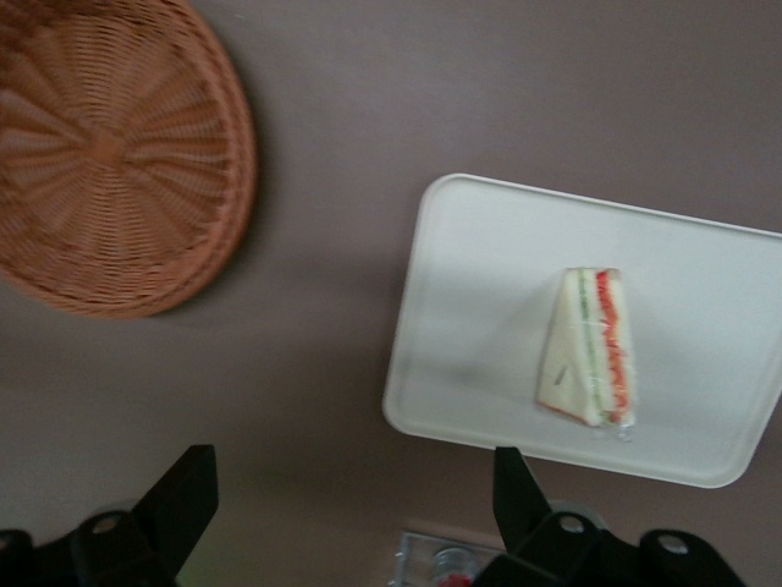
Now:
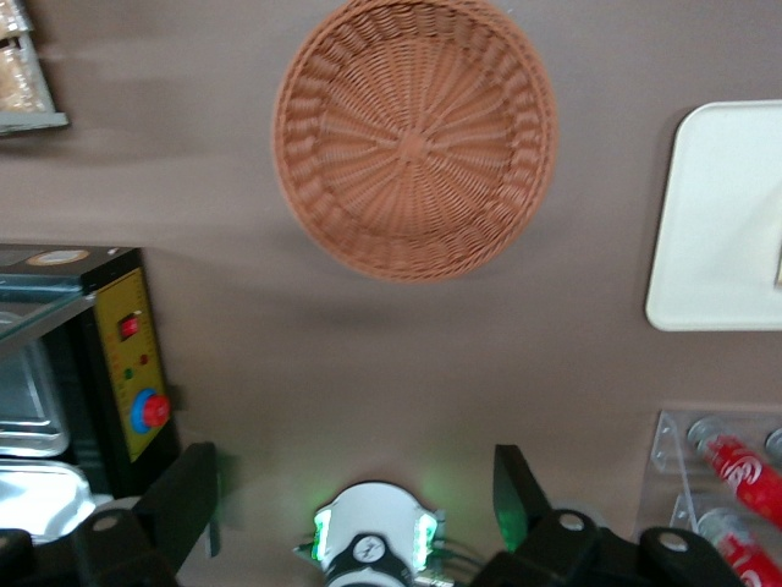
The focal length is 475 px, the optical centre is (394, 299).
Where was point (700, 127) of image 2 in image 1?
[452, 199]
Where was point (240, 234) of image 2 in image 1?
out of view
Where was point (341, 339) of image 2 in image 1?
[26, 368]
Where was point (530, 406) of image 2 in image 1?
[251, 494]
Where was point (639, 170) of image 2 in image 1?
[383, 236]
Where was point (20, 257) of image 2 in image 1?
out of view
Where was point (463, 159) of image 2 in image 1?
[169, 179]
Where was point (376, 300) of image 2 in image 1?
[71, 329]
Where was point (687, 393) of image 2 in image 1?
[434, 512]
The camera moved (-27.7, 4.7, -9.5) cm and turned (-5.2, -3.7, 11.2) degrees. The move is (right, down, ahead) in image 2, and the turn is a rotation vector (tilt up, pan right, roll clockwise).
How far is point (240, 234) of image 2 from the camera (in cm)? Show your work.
Match in image 1: out of view, so can't triangulate
Depth: about 59.3 cm
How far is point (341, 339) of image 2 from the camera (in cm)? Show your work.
Match in image 1: (26, 368)
Lens distortion: small
Corrected for the turn = (26, 368) rotated by (5.2, 3.7, -11.2) degrees = (92, 386)
Disparity in x = 92 - 341 = -249 px
Pixels from centre = 92 - 394 = -302 px
Depth = (focal length * move right - pixels from centre * move ahead) / disparity = (475 * (-27.7) - (-302) * (-9.5)) / (-249) = (-13157.5 - 2869) / (-249) = -16026.5 / (-249) = 64.4 cm
